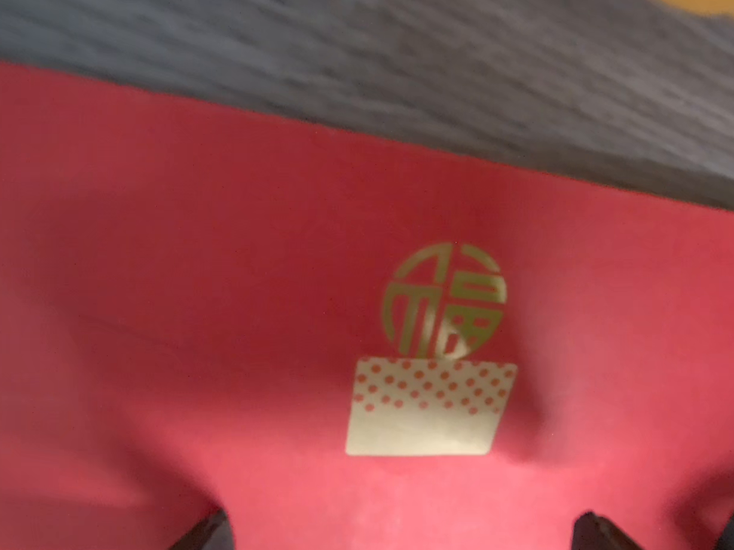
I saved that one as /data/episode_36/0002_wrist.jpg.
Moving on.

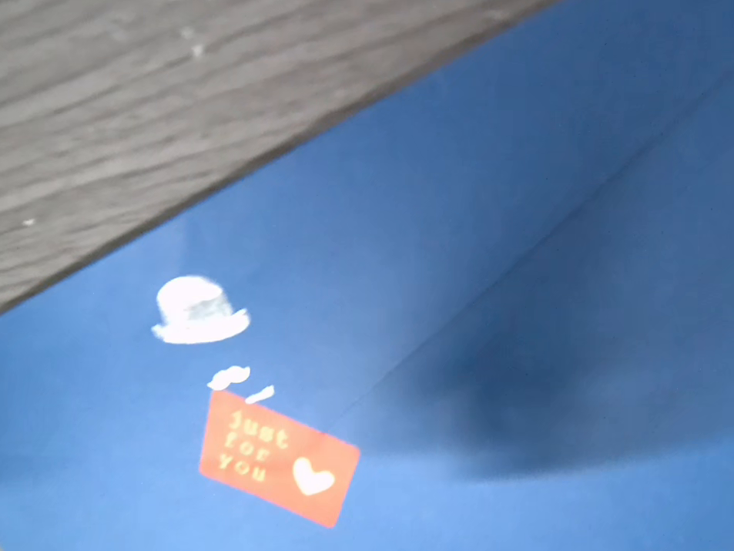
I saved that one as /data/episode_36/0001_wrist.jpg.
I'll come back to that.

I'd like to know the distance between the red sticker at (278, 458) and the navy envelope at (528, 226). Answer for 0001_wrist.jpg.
7.8 cm
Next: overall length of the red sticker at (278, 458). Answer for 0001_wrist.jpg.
3.7 cm
